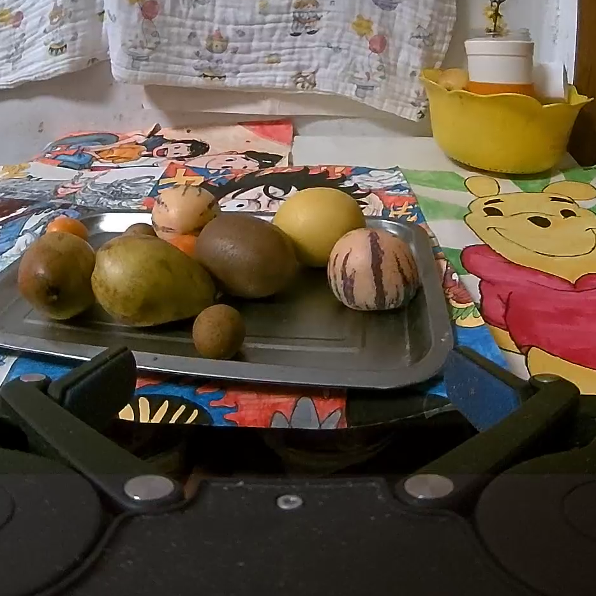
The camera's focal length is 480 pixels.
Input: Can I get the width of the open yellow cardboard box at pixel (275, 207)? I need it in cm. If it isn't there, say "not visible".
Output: not visible
Input: Could you estimate how far the yellow scalloped plastic bowl is from the camera? I need it in cm. If it isn't there, say "not visible".
Output: 45.9
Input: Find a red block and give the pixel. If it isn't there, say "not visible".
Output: not visible
Input: Can you see the brown kiwi? Answer yes or no.
Output: Yes
Input: Give a pixel on the tiny brown longan, and its distance along the optical axis in cm. If it isn't there, say "not visible".
Output: (219, 331), 23.2 centimetres
Input: Where in the image can you see the grey rectangular metal tray? If it isn't there, say "not visible".
Output: (348, 338)
